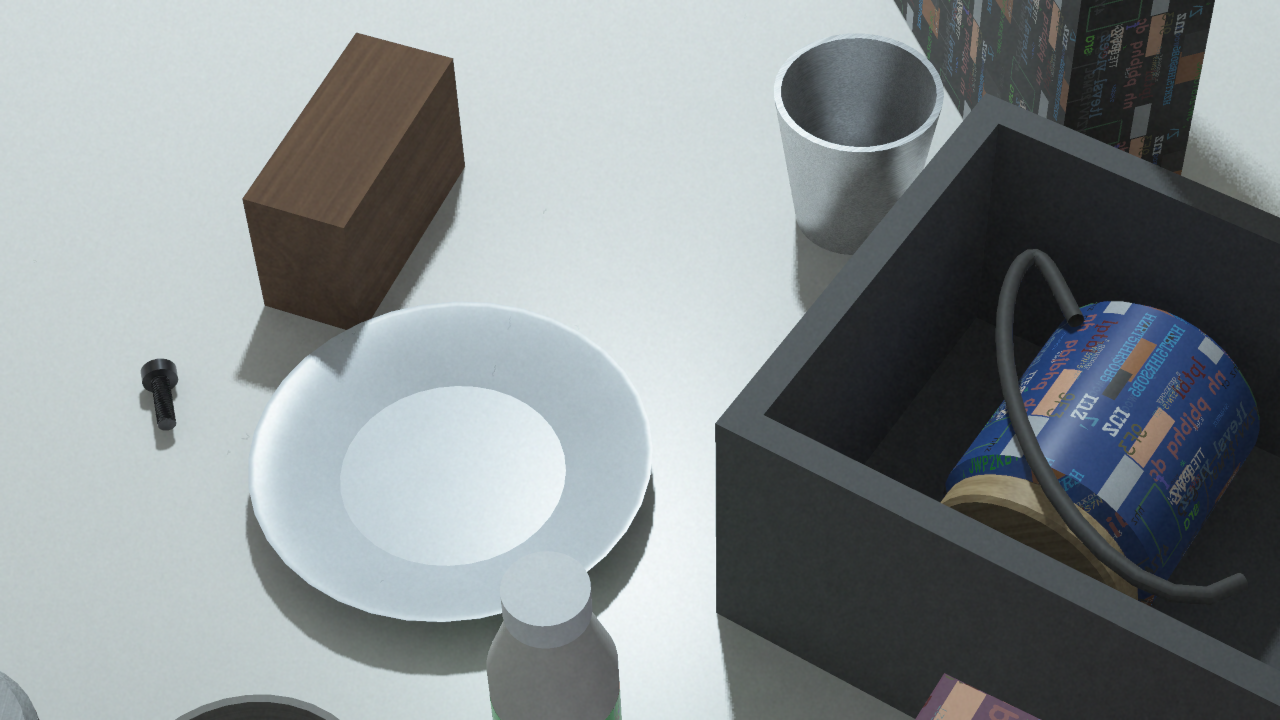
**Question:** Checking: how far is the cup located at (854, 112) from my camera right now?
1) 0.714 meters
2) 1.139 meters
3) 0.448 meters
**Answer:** 2

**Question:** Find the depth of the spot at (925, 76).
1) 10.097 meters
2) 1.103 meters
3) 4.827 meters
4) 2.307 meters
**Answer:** 2

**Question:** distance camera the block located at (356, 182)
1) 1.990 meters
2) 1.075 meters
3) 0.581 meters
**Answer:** 2

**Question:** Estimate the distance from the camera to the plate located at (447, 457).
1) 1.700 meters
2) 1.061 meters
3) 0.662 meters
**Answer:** 2

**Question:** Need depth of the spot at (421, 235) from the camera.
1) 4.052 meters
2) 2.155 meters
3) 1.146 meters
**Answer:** 3

